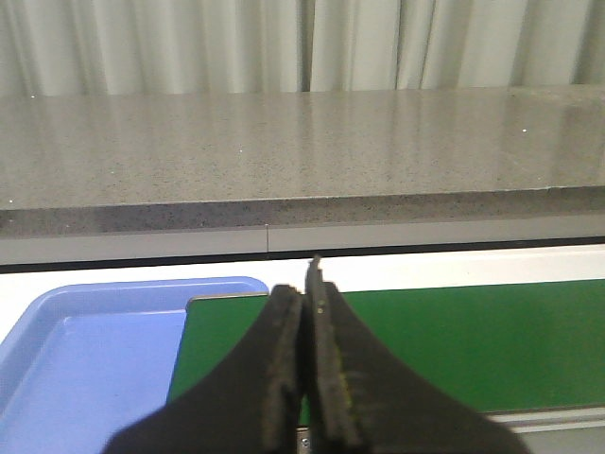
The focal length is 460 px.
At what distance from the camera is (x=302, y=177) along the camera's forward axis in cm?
67.4

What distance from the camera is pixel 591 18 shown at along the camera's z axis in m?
1.206

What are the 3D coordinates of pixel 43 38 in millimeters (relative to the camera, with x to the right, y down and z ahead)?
(-598, -385, 1074)

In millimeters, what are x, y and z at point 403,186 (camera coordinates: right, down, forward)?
(137, -26, 638)

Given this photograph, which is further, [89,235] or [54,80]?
[54,80]

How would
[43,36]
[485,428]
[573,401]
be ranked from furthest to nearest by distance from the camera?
[43,36], [573,401], [485,428]

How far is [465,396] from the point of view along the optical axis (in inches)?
13.65

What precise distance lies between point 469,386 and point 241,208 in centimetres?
35.3

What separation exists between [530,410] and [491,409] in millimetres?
28

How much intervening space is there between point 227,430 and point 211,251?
1.930ft

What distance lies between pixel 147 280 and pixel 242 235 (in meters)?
0.138

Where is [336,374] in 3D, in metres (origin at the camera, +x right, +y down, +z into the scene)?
(0.005, 0.028, 0.077)

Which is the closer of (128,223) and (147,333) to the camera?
(147,333)

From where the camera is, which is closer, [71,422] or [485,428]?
[485,428]

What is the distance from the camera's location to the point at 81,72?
3.781ft

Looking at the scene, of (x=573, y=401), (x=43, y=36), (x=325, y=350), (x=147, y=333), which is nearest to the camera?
(x=325, y=350)

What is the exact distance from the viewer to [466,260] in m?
0.635

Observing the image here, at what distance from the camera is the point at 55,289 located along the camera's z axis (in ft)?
1.740

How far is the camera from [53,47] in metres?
1.093

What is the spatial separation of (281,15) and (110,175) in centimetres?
65.2

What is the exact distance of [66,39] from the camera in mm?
1107

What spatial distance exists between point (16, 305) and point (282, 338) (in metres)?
0.583

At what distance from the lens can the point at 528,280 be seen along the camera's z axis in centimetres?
59.2
